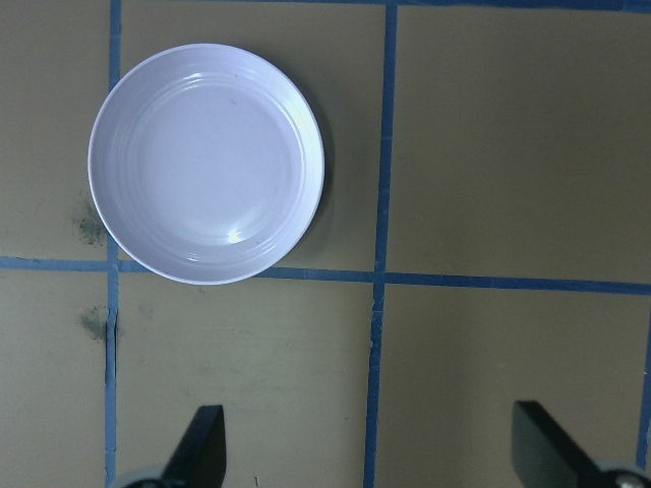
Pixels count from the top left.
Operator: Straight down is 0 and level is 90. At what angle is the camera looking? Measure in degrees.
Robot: 5°
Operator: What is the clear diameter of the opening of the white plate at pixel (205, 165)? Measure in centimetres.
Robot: 19 cm
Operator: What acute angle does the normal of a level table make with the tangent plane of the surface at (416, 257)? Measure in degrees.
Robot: 90°
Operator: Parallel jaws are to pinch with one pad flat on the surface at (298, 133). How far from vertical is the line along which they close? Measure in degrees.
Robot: 31°
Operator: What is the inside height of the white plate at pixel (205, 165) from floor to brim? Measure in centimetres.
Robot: 2 cm
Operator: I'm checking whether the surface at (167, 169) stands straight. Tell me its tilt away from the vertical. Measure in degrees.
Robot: 87°
